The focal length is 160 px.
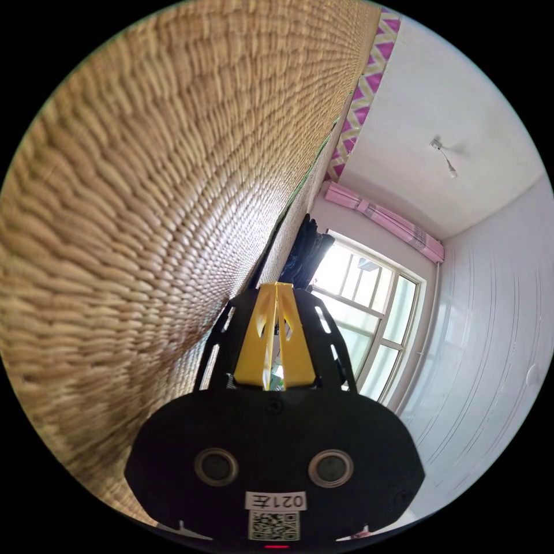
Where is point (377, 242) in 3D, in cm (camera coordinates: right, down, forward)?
(194.9, -80.2, 284.0)

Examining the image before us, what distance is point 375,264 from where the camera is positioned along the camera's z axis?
119.76 inches

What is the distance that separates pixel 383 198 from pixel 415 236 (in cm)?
103.8

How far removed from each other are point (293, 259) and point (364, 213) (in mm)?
2648

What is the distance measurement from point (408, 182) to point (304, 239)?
2775mm

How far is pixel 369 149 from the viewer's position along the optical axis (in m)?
1.856

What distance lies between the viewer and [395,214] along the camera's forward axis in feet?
8.651

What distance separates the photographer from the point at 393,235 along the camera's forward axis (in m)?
2.862

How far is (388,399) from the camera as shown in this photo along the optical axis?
2.467 metres

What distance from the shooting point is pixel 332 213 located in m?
2.881

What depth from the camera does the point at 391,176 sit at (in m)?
2.112

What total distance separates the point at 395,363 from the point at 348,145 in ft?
14.395

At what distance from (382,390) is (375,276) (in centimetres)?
261.2

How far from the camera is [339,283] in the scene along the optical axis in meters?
3.012

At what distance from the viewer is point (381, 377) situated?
9.069ft

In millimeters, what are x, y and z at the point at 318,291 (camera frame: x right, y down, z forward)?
(727, 159, 2931)

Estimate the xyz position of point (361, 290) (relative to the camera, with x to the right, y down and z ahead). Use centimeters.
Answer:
(165.7, 16.3, 302.8)

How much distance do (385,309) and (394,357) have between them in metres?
1.169
